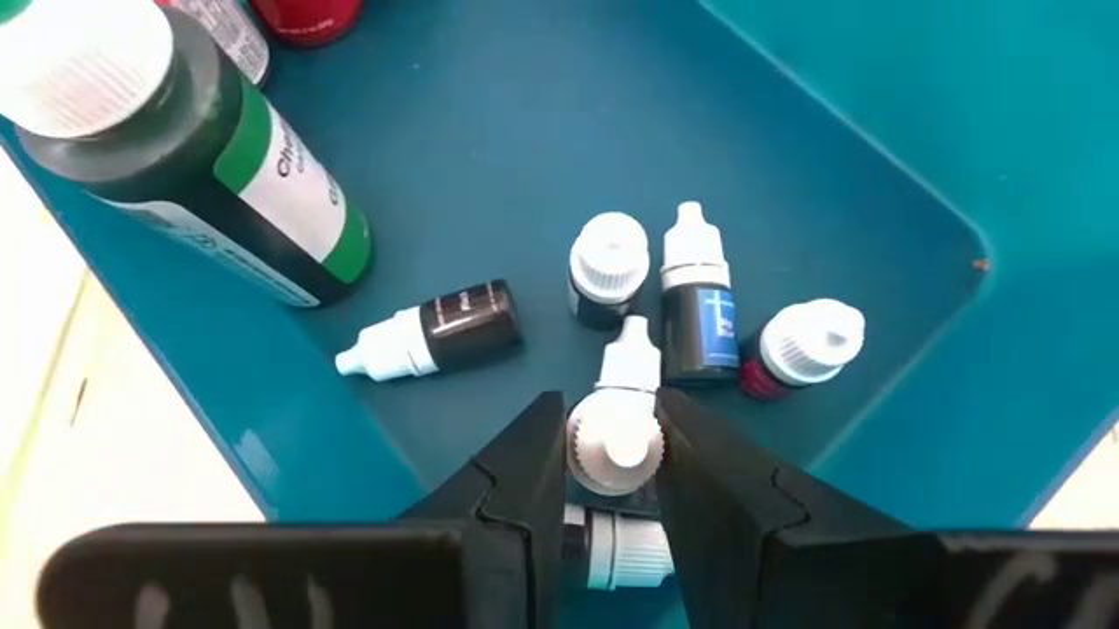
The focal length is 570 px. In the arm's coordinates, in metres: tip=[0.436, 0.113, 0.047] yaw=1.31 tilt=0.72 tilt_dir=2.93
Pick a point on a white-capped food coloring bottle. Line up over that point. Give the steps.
White-capped food coloring bottle: at (614, 442)
Going straight down, the gripper lands at: (615, 418)
Error right in the image ≈ -0.001 m
Error up in the image ≈ -0.007 m
Image right, in the arm's axes = (cos(yaw), sin(yaw)) = (cos(1.31), sin(1.31)) = (0.258, 0.966)
Image up, in the arm's axes = (-sin(yaw), cos(yaw)) = (-0.966, 0.258)
Move = error right × image right + error up × image up = -0.001 × (0.258, 0.966) + (-0.007) × (-0.966, 0.258) = (0.007, -0.003) m
Goal = tip + move = (0.436, 0.113) + (0.007, -0.003) = (0.443, 0.110) m
Length of the move = √(0.007² + (-0.003)²) = 0.008 m
Lined up to begin with (within 0.02 m)? 0.008 < 0.02, so yes
